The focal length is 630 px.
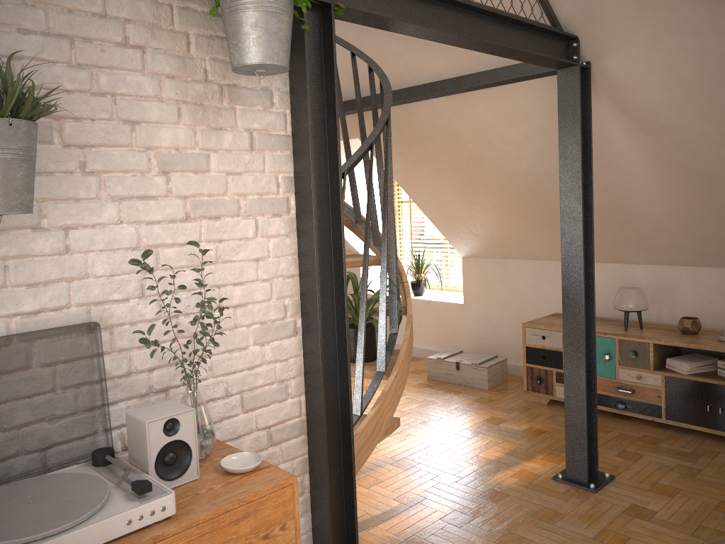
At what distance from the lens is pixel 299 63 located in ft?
6.93

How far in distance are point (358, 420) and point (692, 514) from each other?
1.88 meters

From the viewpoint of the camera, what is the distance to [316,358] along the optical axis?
2170 mm

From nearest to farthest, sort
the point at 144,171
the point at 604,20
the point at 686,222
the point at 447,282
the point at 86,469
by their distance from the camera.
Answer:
the point at 86,469 → the point at 144,171 → the point at 604,20 → the point at 686,222 → the point at 447,282

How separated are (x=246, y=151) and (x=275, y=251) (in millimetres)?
348

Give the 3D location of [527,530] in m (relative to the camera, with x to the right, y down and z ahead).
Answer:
(0.82, 1.42, 3.12)

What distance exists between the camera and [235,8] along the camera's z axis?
5.80 ft

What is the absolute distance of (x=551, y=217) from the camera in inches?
194

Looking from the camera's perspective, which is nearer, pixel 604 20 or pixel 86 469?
pixel 86 469

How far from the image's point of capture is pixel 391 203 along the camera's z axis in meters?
3.12

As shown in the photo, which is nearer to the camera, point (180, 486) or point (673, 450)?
point (180, 486)

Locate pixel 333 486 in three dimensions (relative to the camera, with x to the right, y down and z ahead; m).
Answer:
(-0.11, 0.88, 2.28)

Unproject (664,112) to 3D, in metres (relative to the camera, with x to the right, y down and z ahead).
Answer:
(1.71, -0.75, 3.55)

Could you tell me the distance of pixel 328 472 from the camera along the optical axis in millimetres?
2187

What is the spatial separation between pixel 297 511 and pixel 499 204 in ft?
12.5

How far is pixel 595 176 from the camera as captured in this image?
4.27m

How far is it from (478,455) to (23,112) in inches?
138

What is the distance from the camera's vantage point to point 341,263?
7.31 ft

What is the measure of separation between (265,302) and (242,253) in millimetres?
190

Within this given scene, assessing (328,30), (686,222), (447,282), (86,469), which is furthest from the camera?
(447,282)

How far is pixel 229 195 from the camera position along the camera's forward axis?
6.58 feet

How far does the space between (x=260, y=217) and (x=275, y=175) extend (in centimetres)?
16

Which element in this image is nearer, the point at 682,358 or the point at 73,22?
the point at 73,22
